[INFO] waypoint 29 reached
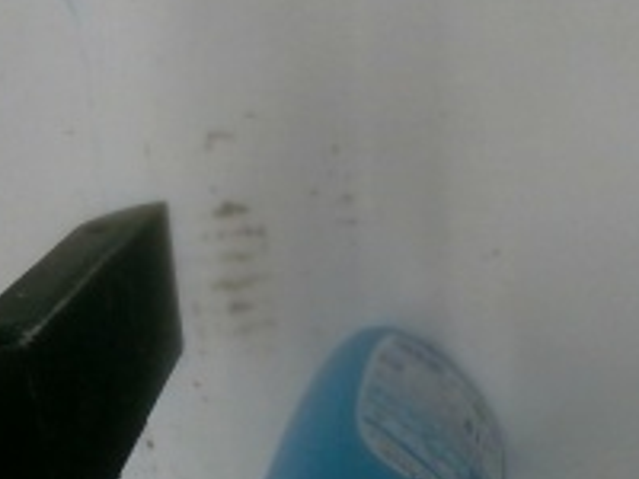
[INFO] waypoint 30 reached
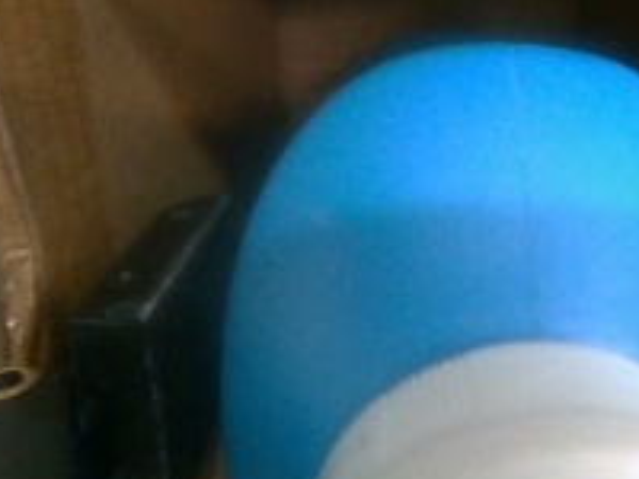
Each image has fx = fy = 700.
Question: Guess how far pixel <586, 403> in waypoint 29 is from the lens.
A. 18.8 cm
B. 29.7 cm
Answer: B

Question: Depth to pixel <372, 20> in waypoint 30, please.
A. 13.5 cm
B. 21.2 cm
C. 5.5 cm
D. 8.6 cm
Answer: B

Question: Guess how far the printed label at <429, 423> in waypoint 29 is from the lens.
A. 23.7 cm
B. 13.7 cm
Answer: A

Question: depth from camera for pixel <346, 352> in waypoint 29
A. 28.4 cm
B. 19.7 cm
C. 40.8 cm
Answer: A

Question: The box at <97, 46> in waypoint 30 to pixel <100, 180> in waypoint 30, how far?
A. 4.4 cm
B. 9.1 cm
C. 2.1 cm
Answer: C

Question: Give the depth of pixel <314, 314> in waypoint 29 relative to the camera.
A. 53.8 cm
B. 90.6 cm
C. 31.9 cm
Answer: C

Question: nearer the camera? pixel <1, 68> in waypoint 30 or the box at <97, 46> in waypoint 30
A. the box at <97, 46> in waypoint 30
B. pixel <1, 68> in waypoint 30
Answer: B

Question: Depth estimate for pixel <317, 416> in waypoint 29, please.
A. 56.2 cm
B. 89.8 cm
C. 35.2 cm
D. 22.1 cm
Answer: D

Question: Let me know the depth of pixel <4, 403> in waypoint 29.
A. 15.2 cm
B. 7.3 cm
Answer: B

